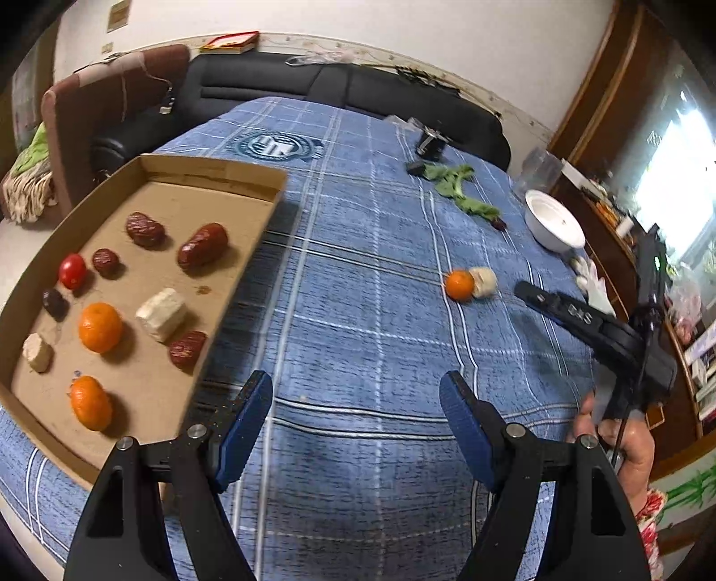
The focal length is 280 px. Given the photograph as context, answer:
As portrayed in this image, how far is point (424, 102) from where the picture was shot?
1.029 m

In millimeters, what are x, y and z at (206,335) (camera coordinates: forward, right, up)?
(157, -96, -22)

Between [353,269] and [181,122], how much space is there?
1508 mm

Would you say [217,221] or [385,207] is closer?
[217,221]

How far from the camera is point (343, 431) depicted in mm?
158

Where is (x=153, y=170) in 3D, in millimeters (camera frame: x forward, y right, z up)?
(233, -241, 156)

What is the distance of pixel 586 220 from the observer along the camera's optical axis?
28.39 inches

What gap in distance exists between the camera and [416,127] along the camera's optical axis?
88.8cm

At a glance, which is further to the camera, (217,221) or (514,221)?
(514,221)

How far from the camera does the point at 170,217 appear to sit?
0.719ft

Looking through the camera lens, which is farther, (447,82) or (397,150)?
(447,82)

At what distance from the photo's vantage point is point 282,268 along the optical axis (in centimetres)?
22.4

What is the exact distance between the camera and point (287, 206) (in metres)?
0.277

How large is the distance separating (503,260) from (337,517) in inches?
13.49

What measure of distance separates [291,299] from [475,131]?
4.491 ft

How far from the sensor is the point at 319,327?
20.0cm

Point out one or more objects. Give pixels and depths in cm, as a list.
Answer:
- pale chunk [484, 282]: 25.6 cm
- cardboard tray [215, 172]: 24.7 cm
- counter [358, 313]: 21.8 cm

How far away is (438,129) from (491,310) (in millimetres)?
1212
